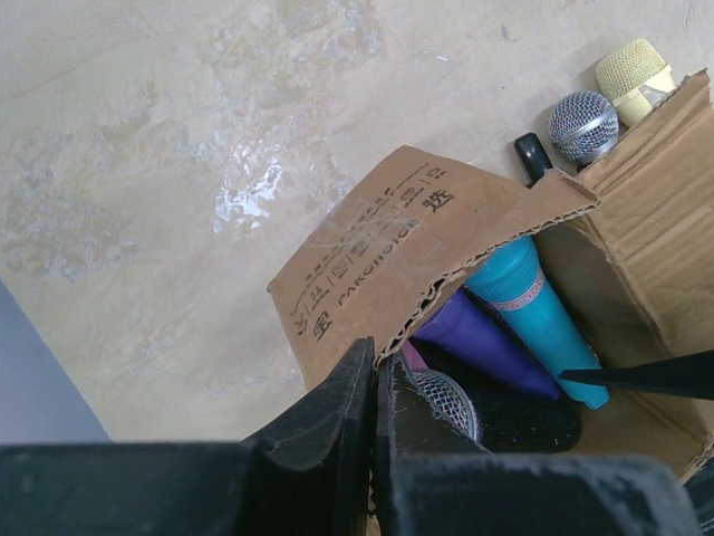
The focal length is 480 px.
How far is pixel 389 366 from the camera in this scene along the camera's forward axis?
0.388ft

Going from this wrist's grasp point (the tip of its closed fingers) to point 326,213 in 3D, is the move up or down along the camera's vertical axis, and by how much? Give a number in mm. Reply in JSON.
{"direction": "up", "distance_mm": 70}

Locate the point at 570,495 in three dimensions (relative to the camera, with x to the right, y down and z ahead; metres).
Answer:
(0.014, 0.015, 0.030)

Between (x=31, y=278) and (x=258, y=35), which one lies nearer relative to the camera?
(x=258, y=35)

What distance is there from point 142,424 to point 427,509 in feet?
1.60

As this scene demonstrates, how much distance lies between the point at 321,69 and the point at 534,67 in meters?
0.17

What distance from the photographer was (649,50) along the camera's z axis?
328 mm

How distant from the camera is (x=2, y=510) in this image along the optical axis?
32 mm

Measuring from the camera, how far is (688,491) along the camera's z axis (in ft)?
1.34

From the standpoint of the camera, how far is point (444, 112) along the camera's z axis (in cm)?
38.8

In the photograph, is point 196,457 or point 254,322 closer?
point 196,457

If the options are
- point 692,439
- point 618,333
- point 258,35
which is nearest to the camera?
point 618,333

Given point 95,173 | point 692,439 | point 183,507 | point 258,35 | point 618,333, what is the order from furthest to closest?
point 95,173 > point 258,35 > point 692,439 > point 618,333 > point 183,507

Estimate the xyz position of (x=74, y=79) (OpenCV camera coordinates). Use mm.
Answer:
(-230, -153, 414)

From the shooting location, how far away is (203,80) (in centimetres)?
40.4

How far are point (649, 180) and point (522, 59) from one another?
234mm

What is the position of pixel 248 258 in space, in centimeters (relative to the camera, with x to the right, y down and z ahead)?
(-9.2, -0.8, 42.2)

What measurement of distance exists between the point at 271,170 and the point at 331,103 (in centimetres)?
7.4

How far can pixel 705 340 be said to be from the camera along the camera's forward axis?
0.23m

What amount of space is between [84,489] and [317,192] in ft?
1.26

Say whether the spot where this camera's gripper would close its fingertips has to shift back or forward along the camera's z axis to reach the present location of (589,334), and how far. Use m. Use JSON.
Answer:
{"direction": "forward", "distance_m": 0.138}

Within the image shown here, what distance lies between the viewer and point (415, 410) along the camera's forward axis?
0.09 metres

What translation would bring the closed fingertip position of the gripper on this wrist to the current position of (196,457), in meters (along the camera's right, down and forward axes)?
(-0.018, -0.012, -0.115)

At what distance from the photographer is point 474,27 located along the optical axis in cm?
37.6

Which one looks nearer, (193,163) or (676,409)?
(676,409)

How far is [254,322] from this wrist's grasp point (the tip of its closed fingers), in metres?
0.30

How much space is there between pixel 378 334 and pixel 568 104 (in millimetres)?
284
